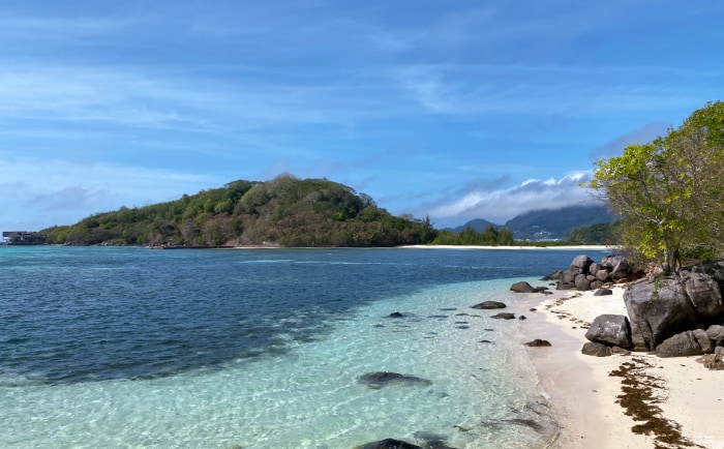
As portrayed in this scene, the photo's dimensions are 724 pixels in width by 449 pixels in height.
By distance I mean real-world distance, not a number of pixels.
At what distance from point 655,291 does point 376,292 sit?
28.3 metres

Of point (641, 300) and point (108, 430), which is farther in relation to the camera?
point (641, 300)

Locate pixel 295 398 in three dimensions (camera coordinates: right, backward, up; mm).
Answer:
(-2020, -14594, -5276)

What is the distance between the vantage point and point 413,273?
66812 millimetres

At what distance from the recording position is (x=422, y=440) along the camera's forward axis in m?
11.5

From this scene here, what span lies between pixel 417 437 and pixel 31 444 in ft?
29.8

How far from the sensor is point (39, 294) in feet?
135

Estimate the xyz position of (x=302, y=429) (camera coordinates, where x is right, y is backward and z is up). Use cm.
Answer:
(-151, -1224, -521)

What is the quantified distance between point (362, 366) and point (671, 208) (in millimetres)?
14545

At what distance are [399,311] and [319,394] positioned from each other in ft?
57.6

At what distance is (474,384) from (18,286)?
49.9 meters

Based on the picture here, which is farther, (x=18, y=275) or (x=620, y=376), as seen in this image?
(x=18, y=275)

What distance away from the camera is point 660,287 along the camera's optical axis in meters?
18.6

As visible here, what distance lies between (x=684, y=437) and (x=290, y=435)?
8.94m

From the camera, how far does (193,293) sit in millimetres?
42125

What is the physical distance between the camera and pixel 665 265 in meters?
20.4

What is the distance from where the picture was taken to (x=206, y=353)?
20297 mm

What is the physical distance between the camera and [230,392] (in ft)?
49.9

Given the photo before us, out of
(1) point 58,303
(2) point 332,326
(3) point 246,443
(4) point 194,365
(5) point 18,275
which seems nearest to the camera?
(3) point 246,443

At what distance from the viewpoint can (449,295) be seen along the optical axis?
4131 centimetres

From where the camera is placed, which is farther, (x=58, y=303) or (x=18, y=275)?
(x=18, y=275)

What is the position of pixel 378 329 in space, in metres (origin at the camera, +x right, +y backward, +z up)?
(0.85, -25.67, -5.59)

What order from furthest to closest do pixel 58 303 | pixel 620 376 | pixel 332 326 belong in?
pixel 58 303
pixel 332 326
pixel 620 376
